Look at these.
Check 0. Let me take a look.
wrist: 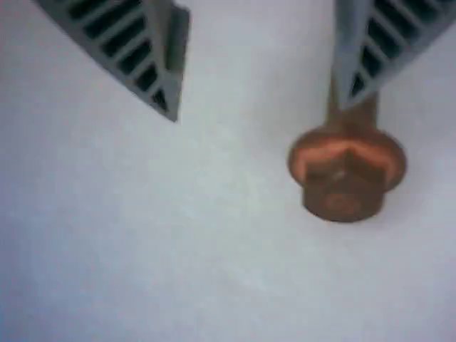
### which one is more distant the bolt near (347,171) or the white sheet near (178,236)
white sheet

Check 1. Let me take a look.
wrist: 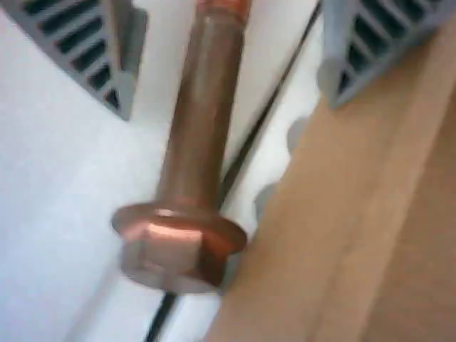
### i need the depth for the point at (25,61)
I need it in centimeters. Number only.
11.7

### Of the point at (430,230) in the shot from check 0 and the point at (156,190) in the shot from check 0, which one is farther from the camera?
point at (430,230) in the shot from check 0

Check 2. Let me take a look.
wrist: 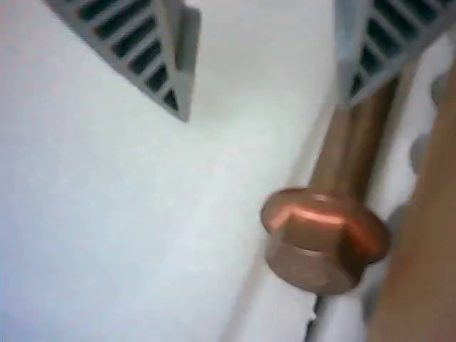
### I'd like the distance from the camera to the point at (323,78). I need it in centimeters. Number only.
12.6

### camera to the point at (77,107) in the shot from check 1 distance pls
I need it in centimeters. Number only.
11.9

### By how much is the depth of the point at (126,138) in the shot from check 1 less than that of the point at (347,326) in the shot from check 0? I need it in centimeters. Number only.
9.2

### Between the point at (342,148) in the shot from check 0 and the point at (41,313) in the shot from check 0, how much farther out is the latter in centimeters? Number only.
7.1

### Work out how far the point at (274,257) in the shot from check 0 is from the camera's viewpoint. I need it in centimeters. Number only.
17.8

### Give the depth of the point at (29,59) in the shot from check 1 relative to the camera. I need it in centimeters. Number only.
11.7

